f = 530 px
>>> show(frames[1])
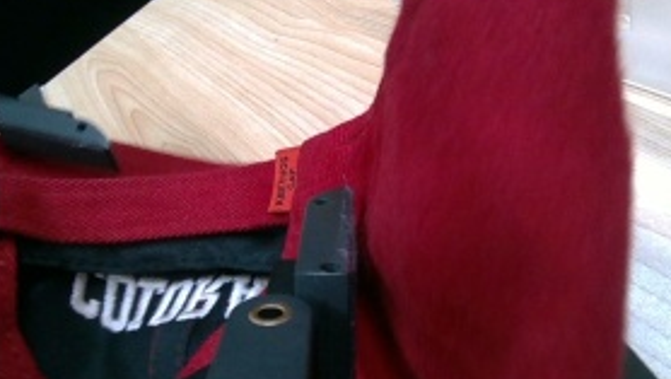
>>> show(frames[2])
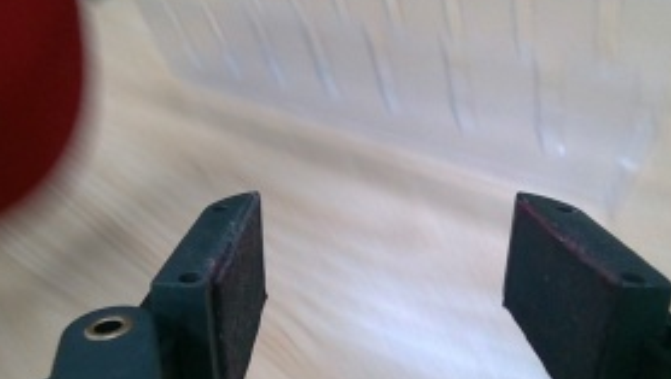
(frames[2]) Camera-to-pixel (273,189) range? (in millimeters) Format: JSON {"value_mm": 289}
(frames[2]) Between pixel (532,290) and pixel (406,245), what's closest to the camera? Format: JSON {"value": "pixel (532,290)"}
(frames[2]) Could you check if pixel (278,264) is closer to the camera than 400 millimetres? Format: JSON {"value": true}
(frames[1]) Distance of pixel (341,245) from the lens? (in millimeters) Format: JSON {"value_mm": 91}
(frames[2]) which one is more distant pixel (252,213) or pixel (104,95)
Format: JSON {"value": "pixel (104,95)"}
